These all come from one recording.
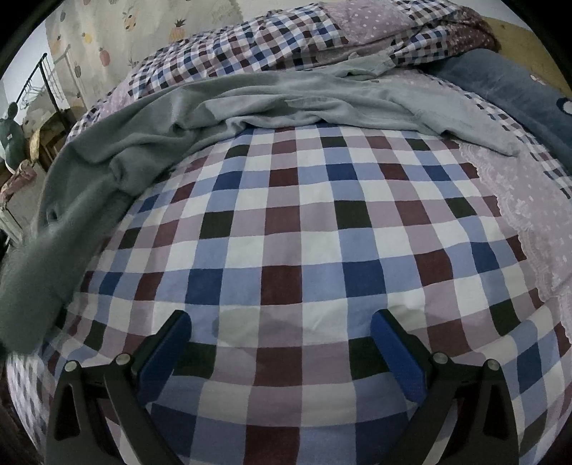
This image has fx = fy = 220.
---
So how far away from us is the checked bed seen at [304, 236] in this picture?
14.2 centimetres
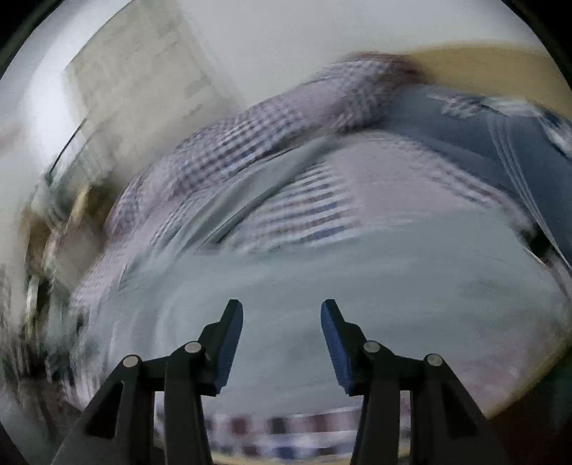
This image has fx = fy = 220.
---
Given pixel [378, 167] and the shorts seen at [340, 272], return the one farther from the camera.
Pixel [378, 167]
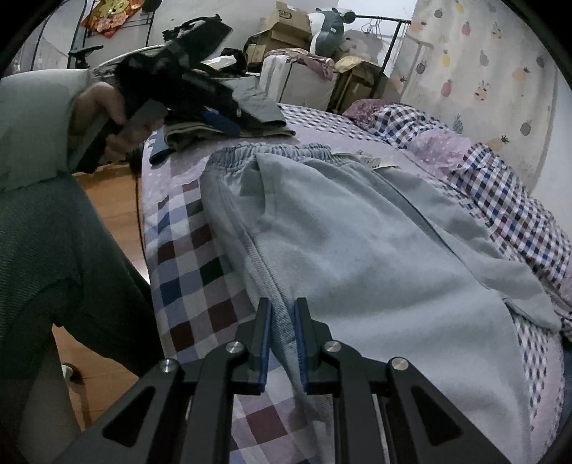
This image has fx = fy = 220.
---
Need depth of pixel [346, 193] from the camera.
22.3 centimetres
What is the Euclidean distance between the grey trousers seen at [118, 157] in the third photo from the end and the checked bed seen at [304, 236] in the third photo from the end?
21.1 centimetres
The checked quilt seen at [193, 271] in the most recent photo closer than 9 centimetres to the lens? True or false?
False
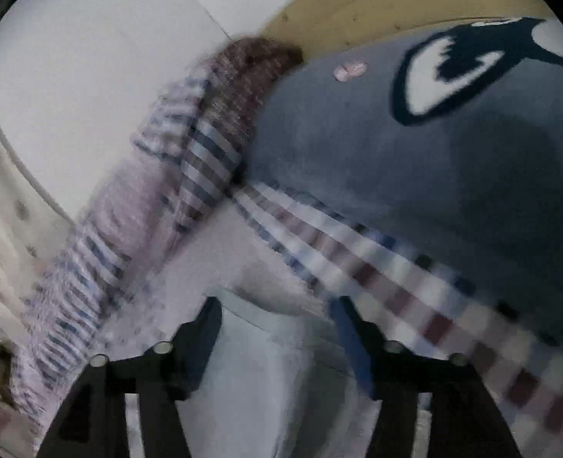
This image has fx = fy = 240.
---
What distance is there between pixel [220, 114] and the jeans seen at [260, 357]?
48.1 centimetres
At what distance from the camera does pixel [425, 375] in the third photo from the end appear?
5.5 centimetres
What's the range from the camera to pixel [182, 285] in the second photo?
42.3 centimetres
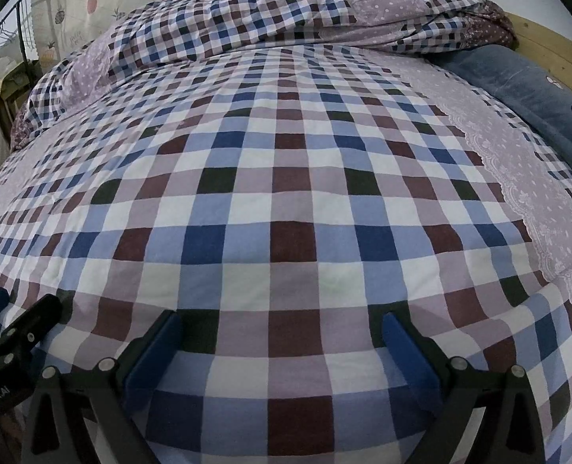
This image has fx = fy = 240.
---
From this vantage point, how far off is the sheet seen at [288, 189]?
15.1 centimetres
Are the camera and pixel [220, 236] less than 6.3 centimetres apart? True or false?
False
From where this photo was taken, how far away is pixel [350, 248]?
12.7 centimetres
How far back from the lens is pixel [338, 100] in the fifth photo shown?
24.5 centimetres
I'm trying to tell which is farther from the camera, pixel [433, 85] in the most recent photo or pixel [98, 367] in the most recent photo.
Pixel [433, 85] in the most recent photo
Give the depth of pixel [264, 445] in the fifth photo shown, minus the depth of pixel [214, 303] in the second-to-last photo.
-4.4 centimetres
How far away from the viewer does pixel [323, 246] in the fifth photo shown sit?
12.7 centimetres
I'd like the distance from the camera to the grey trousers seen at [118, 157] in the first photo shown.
17.3 centimetres
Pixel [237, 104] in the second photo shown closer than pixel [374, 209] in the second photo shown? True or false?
False
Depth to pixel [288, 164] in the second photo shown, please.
77.8 centimetres
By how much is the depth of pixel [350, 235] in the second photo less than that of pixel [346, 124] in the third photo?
41.6 centimetres
